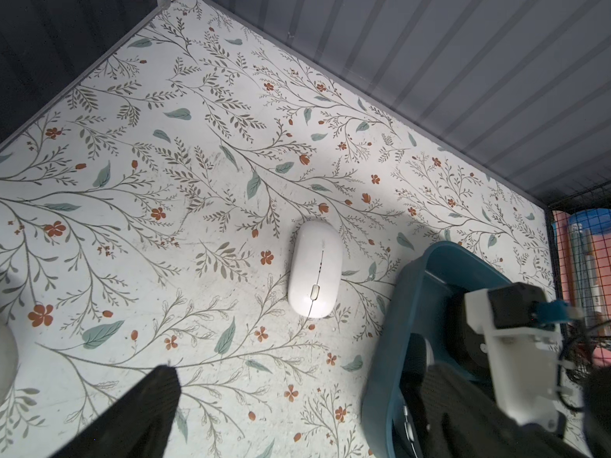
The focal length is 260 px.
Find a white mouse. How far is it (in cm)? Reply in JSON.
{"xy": [317, 250], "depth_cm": 29.9}
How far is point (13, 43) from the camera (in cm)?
27.6
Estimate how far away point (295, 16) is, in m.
0.44
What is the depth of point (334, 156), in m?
0.40
